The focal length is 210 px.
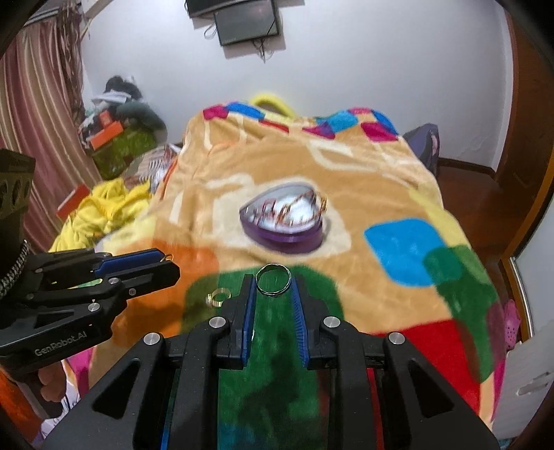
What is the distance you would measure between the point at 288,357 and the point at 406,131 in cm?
166.4

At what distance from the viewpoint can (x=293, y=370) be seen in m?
0.14

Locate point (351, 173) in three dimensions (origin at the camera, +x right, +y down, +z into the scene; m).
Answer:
(0.132, -0.090, 0.323)

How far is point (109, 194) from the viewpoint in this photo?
58.2cm

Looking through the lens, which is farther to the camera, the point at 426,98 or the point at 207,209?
the point at 426,98

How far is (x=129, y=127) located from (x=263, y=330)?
5.908 ft

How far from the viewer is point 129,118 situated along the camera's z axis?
124.0 centimetres

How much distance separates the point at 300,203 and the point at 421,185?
360 mm

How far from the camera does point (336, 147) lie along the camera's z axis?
0.59m

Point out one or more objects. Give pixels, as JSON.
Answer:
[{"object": "silver ring", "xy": [274, 279]}]

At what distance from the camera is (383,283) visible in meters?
0.18

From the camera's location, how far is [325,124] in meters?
0.69

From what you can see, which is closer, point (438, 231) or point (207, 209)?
point (438, 231)

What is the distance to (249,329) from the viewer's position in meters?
0.08

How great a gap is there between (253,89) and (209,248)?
140.5cm

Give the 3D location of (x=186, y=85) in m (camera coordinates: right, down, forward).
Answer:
(-0.632, -1.085, 1.264)

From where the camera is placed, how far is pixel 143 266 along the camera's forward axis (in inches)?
4.52

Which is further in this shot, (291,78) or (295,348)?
(291,78)
